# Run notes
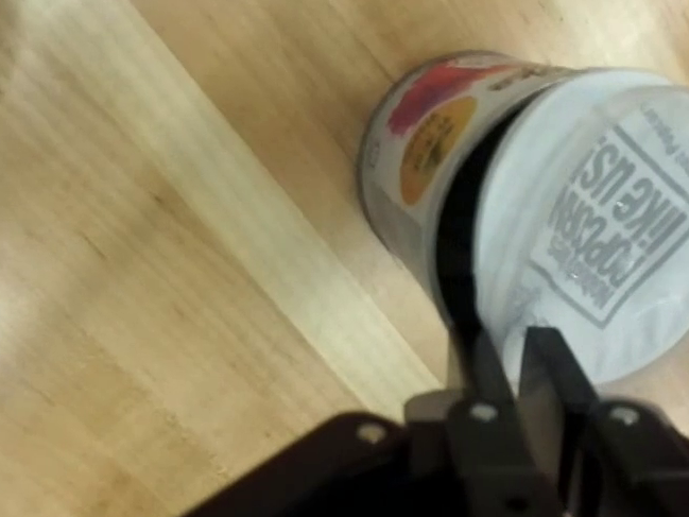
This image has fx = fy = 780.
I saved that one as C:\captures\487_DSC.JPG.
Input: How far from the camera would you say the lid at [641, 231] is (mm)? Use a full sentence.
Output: The range from the camera to the lid at [641, 231] is 175 mm.
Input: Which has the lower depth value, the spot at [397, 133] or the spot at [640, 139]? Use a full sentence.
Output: Comparing the spot at [397, 133] and the spot at [640, 139], the smaller distance from the camera belongs to the spot at [640, 139].
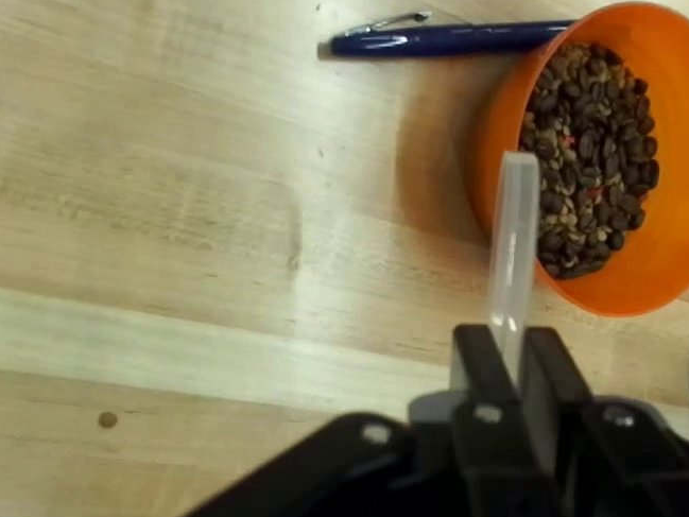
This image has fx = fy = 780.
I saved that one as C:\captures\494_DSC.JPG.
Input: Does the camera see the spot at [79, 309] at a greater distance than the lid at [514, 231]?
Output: Yes
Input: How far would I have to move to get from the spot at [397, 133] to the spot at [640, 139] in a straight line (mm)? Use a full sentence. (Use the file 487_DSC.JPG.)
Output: The 3D distance between the spot at [397, 133] and the spot at [640, 139] comes to 73 mm.
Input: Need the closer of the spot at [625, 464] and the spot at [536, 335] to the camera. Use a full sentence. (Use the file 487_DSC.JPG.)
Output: Between the spot at [625, 464] and the spot at [536, 335], the lens is nearest to the spot at [625, 464].
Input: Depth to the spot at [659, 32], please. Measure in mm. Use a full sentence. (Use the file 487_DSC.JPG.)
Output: From the lens, the spot at [659, 32] is about 258 mm away.
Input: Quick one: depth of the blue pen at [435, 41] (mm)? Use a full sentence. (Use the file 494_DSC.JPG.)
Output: The camera depth at the blue pen at [435, 41] is 296 mm.
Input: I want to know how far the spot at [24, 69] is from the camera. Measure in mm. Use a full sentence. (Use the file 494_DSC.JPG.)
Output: Along the camera's viewing axis, the spot at [24, 69] is 251 mm out.
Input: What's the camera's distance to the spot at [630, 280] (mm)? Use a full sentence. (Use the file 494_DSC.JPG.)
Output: The range from the camera to the spot at [630, 280] is 327 mm.
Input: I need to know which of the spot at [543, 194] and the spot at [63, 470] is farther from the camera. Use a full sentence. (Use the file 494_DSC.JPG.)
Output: Measured from the camera, the farther of the spot at [543, 194] and the spot at [63, 470] is the spot at [543, 194].
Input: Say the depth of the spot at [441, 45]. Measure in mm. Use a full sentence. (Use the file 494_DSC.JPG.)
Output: Measured from the camera, the spot at [441, 45] is 298 mm away.
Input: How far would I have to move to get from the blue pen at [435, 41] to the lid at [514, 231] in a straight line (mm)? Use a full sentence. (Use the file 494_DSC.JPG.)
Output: Between the blue pen at [435, 41] and the lid at [514, 231], the distance is 145 mm.
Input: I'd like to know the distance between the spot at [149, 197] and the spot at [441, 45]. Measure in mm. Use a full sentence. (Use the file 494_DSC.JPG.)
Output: The spot at [441, 45] lies at a distance from the spot at [149, 197] of about 123 mm.
